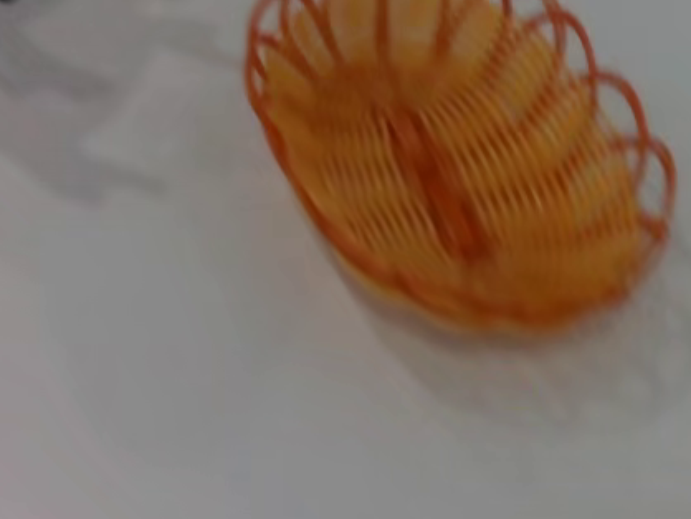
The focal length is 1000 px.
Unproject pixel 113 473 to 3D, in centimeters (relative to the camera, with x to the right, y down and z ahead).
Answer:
(-6.7, 6.2, 29.5)

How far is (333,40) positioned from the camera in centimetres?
38.3

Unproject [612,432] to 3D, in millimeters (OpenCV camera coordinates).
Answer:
(81, 52, 305)

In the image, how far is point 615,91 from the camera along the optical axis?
394mm

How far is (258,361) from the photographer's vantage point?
318mm

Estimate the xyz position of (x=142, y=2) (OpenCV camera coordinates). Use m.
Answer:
(-0.086, -0.109, 0.424)

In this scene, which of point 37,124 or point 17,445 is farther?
point 37,124

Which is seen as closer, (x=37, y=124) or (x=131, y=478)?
(x=131, y=478)

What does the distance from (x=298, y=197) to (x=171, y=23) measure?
11.7 centimetres

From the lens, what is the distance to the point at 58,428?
11.95 inches

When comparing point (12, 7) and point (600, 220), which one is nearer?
point (600, 220)

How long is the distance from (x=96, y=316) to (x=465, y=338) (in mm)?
119

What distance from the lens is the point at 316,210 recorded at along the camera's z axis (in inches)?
13.35

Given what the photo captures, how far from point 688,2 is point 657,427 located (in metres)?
0.212

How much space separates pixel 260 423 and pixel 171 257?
0.071 m

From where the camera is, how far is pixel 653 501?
0.292 meters

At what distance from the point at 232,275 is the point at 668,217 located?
0.510ft

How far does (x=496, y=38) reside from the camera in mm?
389

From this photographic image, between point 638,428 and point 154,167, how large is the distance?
0.190 m

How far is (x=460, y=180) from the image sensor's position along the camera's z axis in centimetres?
35.9

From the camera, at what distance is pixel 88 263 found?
340mm
